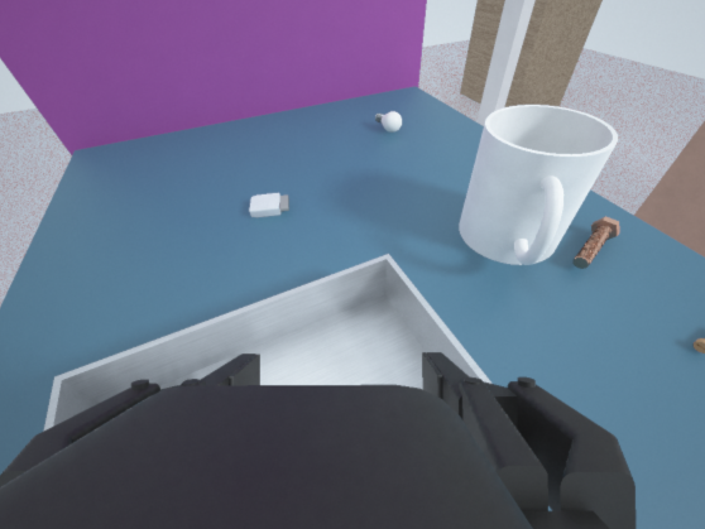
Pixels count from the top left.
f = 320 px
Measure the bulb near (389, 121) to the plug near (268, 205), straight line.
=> 22.6 centimeters.
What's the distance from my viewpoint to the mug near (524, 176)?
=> 22.0 centimeters.
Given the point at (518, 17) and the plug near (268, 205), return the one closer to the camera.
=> The plug near (268, 205).
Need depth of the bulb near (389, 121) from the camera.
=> 44.6 centimeters.
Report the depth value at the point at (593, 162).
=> 20.7 centimeters.
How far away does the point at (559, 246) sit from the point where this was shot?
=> 28.6 centimeters.
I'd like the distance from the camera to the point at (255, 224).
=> 32.9 centimeters.
